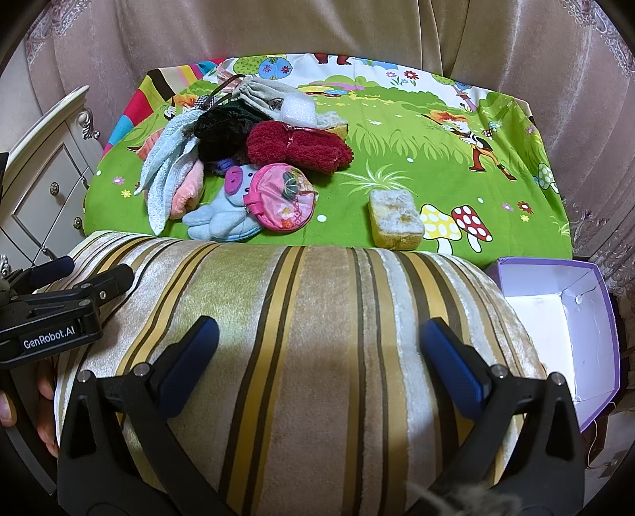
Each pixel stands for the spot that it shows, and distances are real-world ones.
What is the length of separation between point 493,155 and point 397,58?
16.18 inches

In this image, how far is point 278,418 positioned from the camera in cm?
8.6

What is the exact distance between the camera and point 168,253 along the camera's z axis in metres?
0.17

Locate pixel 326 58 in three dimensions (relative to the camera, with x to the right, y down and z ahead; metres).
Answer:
(0.018, -0.535, 0.544)

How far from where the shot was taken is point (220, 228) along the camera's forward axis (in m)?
0.22

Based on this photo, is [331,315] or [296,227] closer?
[331,315]

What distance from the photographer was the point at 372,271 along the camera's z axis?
151mm

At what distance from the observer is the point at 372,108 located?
441 mm

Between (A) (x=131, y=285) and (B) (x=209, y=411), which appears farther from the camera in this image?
(A) (x=131, y=285)

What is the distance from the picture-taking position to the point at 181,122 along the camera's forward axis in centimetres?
25.4

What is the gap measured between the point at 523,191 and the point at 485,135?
195 mm

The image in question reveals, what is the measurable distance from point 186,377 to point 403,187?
297mm

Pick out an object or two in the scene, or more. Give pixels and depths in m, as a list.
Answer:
- striped cushion (310,357): 0.110 m

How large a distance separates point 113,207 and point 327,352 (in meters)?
0.36

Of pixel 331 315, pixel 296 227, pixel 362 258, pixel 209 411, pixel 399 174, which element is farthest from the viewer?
pixel 399 174

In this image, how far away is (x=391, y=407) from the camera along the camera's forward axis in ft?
0.29

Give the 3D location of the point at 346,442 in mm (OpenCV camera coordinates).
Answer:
(11, 81, 78)

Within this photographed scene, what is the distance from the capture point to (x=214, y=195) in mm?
284
